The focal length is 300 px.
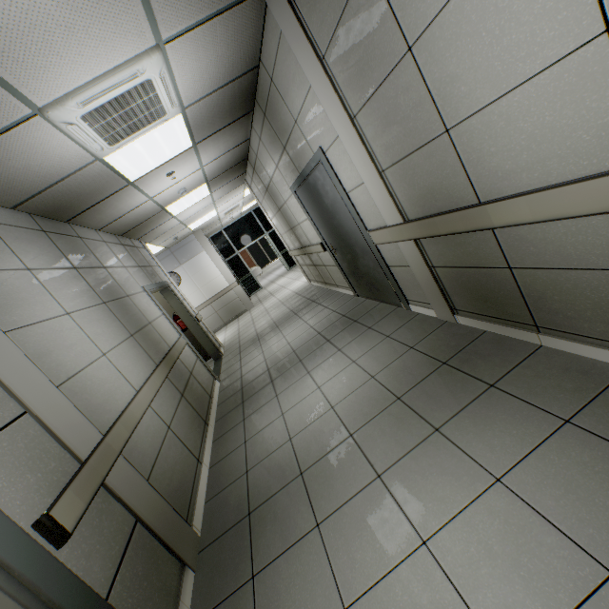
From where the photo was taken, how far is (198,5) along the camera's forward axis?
2168mm

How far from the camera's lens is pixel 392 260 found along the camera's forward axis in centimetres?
346

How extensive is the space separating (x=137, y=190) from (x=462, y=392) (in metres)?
4.82

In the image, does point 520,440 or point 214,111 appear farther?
point 214,111

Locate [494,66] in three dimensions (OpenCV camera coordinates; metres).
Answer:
(0.87, -1.09, 1.40)

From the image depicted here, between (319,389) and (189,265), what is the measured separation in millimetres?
8610

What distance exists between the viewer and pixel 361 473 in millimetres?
2119

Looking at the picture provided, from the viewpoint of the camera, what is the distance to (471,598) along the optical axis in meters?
1.26

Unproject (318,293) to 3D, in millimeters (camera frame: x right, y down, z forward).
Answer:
(333, -264, 7348)

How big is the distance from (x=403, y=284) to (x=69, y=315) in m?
3.45

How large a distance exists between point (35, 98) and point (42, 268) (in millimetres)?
1498

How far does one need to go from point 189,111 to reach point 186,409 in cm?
346

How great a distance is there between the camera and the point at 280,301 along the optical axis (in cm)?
927

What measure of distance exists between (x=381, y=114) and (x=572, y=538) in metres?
2.59

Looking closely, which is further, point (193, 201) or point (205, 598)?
point (193, 201)

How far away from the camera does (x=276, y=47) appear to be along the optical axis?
113 inches

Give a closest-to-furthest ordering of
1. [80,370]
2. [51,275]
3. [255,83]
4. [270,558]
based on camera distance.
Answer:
1. [270,558]
2. [80,370]
3. [51,275]
4. [255,83]

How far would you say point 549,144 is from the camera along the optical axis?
139 cm

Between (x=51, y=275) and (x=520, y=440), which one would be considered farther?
(x=51, y=275)

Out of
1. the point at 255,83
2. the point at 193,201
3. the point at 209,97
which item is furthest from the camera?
the point at 193,201

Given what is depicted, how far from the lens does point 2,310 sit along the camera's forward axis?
2.14 m

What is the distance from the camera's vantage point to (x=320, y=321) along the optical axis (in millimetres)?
5473

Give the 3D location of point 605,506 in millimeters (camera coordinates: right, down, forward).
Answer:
(1258, 844, 1271)
